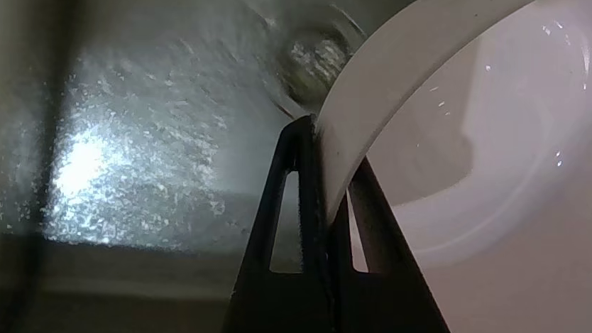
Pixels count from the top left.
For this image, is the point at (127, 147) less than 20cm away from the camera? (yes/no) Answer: no
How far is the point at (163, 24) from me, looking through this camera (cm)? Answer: Close to 41.3cm.
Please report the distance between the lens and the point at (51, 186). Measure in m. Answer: Estimated at 0.419m.
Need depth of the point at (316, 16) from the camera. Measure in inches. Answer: About 18.4in from the camera.
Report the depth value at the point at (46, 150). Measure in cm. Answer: 40.6cm from the camera.
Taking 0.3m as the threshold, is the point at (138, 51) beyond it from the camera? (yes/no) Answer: yes
